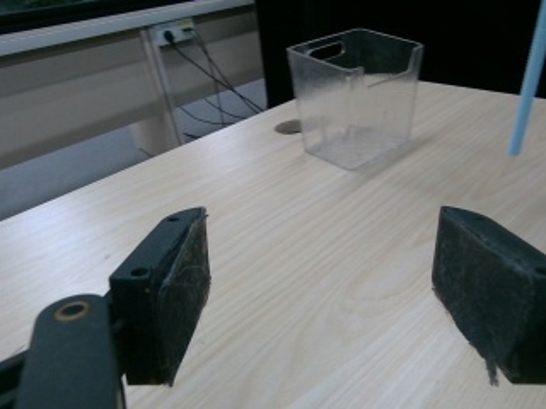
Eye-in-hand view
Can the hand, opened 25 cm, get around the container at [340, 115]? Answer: Yes
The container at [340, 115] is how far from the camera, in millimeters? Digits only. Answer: 354
